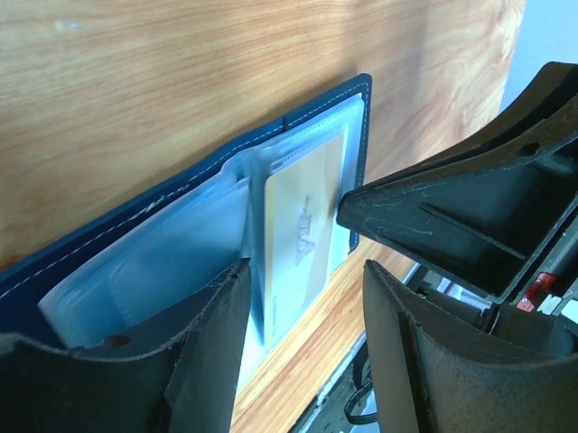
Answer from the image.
whats the distance gripper tips -> the beige credit card
0.031 m
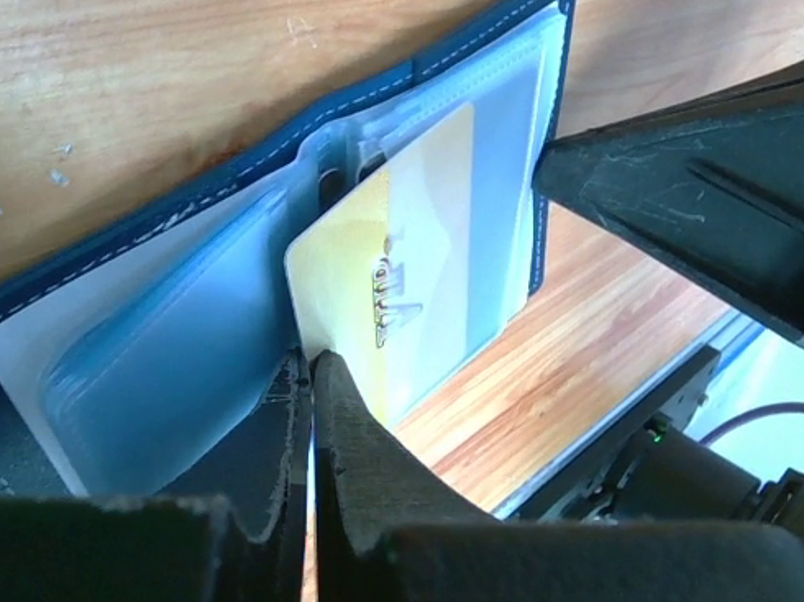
whats the distance gripper tips -> the beige credit card
0.026 m
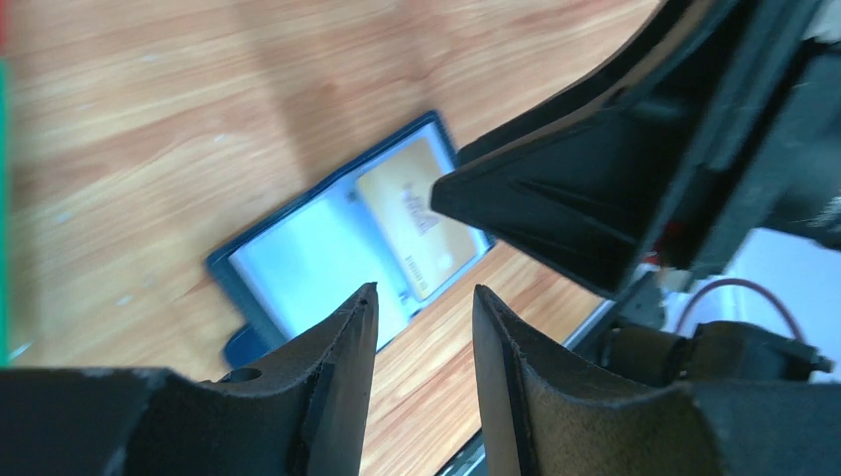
whats the distance gripper tips -> the beige credit card
0.119 m
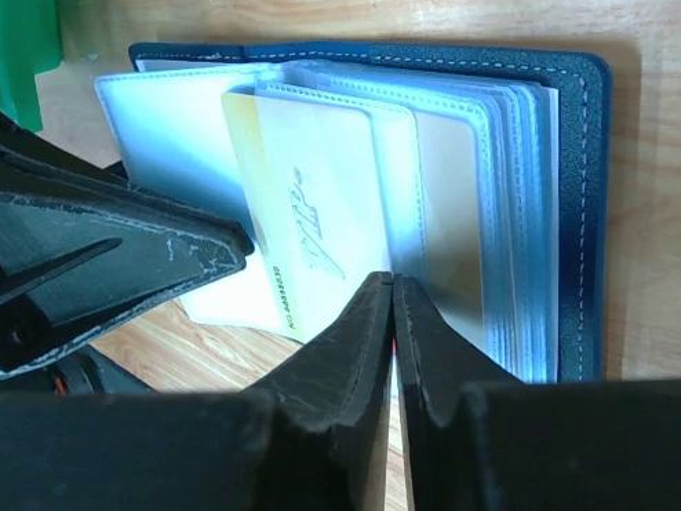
whats the distance gripper tips -> the pale yellow credit card at (303,152)
0.039 m
